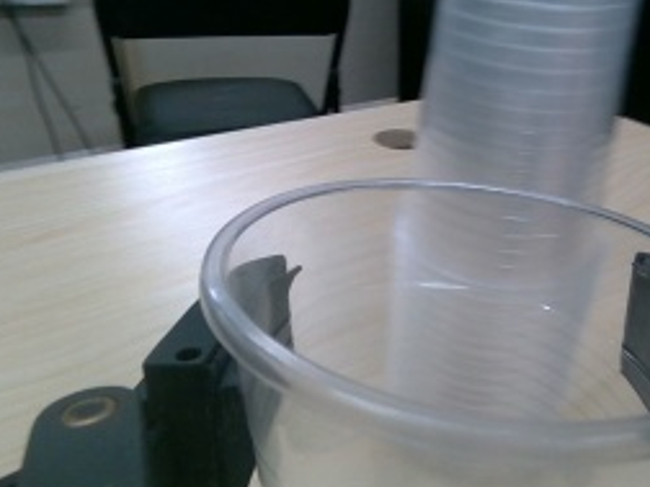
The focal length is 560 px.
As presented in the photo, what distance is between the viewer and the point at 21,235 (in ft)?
1.175

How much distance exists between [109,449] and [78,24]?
4.717 feet

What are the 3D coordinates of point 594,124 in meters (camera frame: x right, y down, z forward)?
(0.073, -0.032, 0.144)

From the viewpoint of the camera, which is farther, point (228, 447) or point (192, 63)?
point (192, 63)

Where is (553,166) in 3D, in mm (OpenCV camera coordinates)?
(60, -20, 141)

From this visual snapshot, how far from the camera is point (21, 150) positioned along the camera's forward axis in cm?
137.5

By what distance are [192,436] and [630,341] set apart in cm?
9.1

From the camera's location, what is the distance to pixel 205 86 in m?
1.334

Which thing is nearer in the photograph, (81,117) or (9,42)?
(9,42)

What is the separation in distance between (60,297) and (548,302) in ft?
0.817

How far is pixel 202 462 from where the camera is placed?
3.10 inches

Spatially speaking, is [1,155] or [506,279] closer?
[506,279]

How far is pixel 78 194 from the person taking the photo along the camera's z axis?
40.3 centimetres

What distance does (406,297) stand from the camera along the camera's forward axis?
0.544ft

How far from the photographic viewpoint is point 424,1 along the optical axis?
1345 mm

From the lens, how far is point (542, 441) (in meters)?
0.053

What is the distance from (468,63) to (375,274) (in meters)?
0.062
